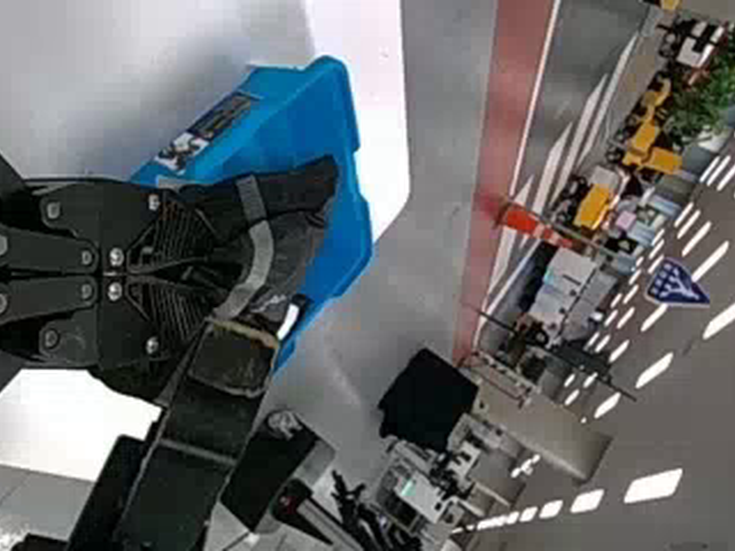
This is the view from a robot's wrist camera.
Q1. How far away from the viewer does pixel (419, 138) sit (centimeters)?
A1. 267.9 cm

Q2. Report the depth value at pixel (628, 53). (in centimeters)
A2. 626.6 cm

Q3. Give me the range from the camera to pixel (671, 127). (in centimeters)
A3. 942.8 cm

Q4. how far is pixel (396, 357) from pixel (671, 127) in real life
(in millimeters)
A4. 8174 mm

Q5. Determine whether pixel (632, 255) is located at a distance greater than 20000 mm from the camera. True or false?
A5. false

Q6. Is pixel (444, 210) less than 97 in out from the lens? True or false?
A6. false

